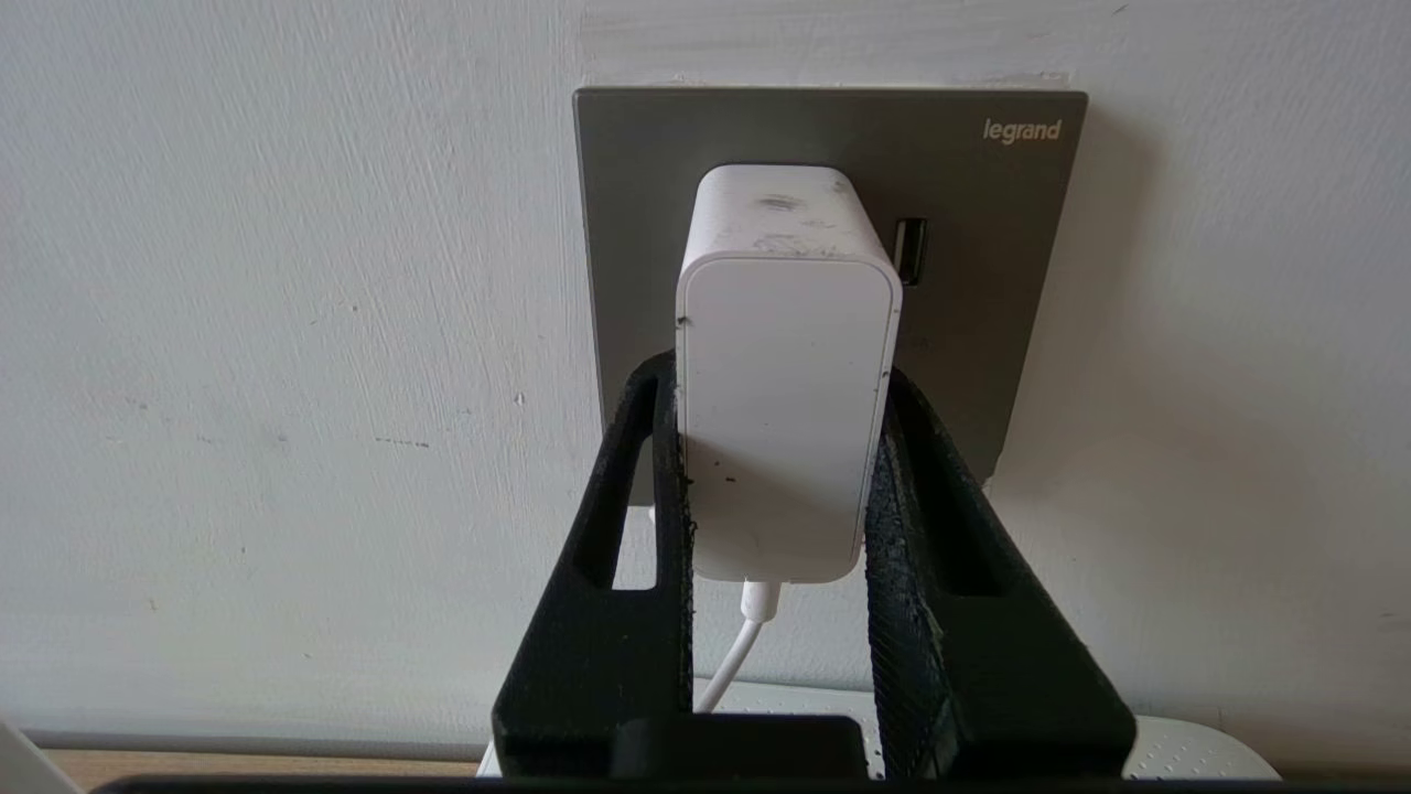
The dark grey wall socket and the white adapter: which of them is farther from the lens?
the dark grey wall socket

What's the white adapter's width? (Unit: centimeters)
3.0cm

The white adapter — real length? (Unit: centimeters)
7.1cm

